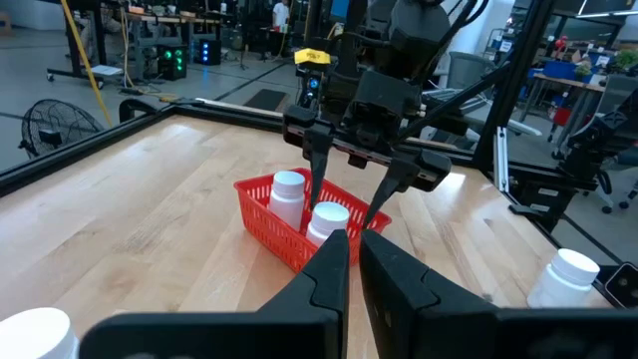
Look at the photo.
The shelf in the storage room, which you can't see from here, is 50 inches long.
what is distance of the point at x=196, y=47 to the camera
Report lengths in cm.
Roughly 434.1 centimeters
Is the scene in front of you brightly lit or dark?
The scene is brightly lit.
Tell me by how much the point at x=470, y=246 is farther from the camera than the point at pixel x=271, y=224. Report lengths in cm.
Roughly 9.8 centimeters
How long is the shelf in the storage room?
The shelf in the storage room is 50 inches long.
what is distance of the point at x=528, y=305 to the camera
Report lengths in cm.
Roughly 35.1 centimeters
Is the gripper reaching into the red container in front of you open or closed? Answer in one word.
Open
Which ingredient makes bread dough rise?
Yeast
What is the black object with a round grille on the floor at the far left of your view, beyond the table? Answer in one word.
Fan
